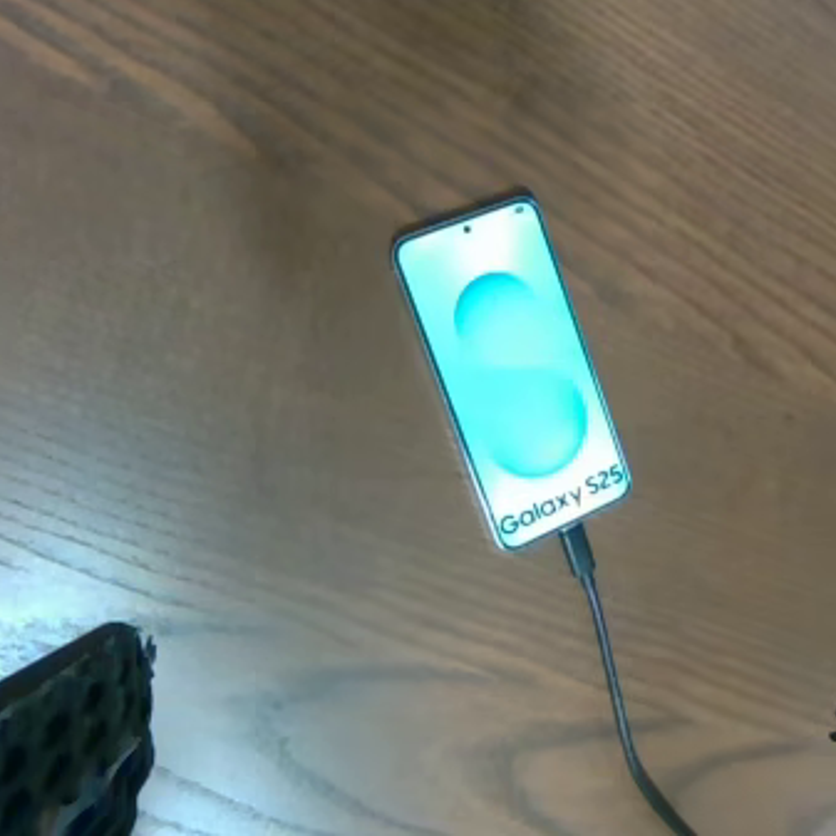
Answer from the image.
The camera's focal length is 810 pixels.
Measured along the approach axis, the fingertips are short of the phone seen at (475, 261) by 10.5 inches.
The side-to-side move that centers the gripper on the phone seen at (475, 261) is 0.4 inches to the left.
